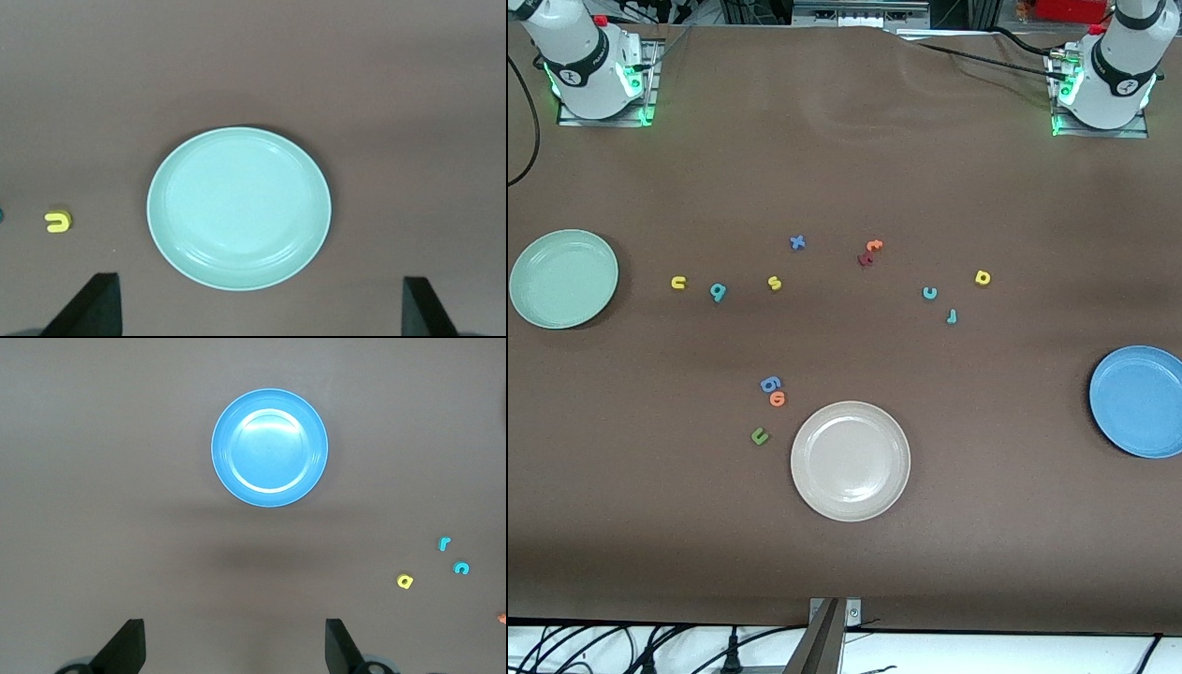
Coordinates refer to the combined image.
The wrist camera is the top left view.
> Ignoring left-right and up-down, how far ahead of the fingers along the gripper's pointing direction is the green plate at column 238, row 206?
Approximately 36.6 cm
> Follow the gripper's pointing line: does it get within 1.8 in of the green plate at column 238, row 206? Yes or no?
No
